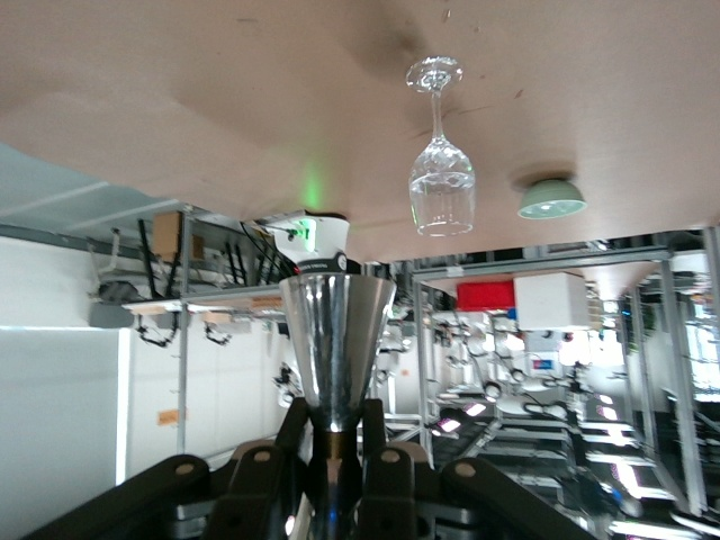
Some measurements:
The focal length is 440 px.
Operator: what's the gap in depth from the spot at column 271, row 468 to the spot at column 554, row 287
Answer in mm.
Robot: 2209 mm
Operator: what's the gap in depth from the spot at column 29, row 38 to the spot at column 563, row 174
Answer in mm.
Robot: 441 mm
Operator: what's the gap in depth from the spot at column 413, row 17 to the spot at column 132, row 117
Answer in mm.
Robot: 168 mm
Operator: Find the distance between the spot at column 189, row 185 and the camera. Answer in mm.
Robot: 868 mm
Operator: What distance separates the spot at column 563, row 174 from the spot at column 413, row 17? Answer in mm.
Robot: 578 mm
